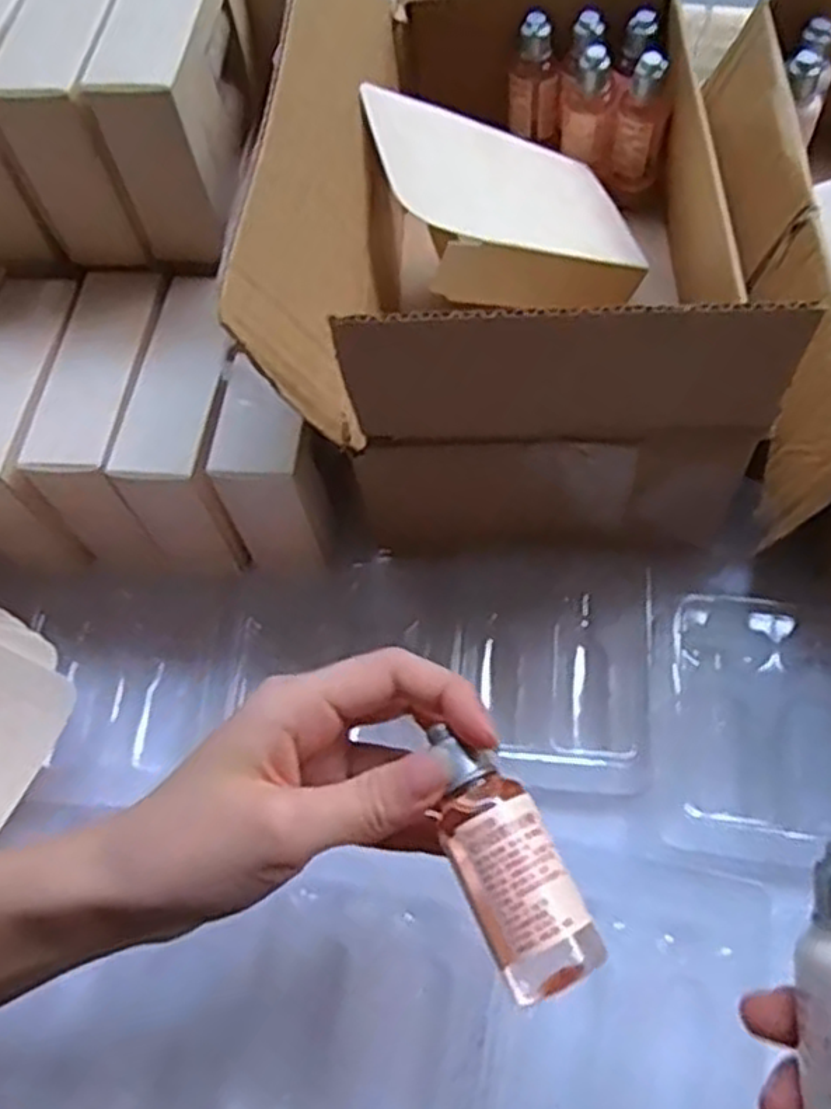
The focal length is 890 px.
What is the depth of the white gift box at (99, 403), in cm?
41.1
